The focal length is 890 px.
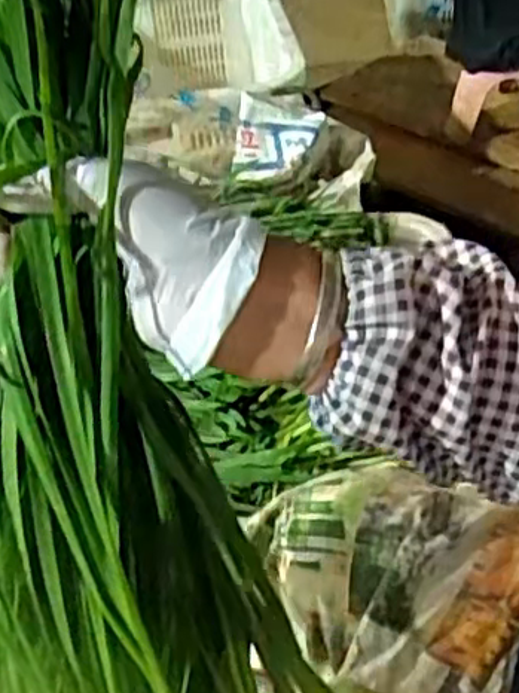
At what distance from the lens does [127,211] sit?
37.6 centimetres

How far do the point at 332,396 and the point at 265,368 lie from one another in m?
0.032

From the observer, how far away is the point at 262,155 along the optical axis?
3.643 feet

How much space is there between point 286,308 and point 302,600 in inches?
11.61

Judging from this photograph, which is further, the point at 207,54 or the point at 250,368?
the point at 207,54

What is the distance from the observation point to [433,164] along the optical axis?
136.8 cm

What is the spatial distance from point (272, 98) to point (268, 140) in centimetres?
5.6

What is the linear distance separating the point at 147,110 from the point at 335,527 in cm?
70.9

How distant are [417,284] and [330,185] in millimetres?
707

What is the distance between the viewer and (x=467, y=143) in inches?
55.90

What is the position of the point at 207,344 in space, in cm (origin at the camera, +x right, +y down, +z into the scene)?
(-2.2, -0.1, 37.7)

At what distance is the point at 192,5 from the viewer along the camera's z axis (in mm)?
1616

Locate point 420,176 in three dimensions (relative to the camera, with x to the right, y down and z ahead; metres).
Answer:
(0.240, -0.253, 1.331)

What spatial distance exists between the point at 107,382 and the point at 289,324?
83 mm

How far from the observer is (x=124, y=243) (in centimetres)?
37.9

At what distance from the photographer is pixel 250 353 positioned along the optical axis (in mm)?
391

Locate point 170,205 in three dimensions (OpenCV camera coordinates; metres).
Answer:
(-0.037, -0.059, 0.376)

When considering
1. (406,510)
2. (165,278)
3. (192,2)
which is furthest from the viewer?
(192,2)

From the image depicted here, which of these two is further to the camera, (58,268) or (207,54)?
(207,54)

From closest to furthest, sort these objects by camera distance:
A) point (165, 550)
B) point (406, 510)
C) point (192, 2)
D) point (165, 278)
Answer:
point (165, 278) < point (165, 550) < point (406, 510) < point (192, 2)

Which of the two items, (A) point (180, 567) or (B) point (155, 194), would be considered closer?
(B) point (155, 194)

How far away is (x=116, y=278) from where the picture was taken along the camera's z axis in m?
0.386

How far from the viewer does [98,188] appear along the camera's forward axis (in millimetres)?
375
